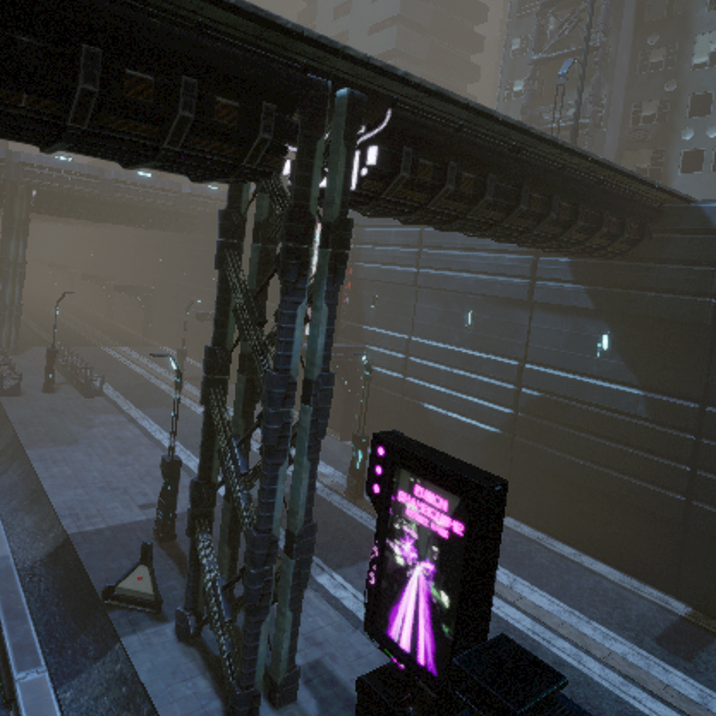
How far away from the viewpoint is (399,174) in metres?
10.3

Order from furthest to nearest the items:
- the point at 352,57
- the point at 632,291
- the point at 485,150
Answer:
1. the point at 632,291
2. the point at 485,150
3. the point at 352,57

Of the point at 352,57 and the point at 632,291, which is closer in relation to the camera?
the point at 352,57

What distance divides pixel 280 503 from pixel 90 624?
6949mm

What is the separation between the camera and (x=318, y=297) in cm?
1035

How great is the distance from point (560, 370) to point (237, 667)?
14.7 meters

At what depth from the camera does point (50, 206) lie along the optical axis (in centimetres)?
3653

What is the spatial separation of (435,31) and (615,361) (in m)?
43.1

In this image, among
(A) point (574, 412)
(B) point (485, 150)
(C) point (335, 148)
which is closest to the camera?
(C) point (335, 148)

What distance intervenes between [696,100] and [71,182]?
1541 inches

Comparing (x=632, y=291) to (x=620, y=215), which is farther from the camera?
(x=632, y=291)

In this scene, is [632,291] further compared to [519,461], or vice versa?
[519,461]

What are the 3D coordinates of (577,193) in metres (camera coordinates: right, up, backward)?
(5.73, 4.40, -14.39)

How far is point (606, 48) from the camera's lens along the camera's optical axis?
30552mm

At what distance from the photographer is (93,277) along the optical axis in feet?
189

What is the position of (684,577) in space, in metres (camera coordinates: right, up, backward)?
(9.70, -6.41, -18.10)

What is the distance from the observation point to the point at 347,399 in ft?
93.3

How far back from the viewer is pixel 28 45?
239 inches

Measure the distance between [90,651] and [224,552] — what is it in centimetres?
376

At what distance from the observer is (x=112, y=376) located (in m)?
35.3

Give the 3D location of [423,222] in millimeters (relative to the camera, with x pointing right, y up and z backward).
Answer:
(1585, 3431, -13453)

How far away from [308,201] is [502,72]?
3486 centimetres

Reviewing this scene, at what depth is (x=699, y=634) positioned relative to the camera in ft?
54.4
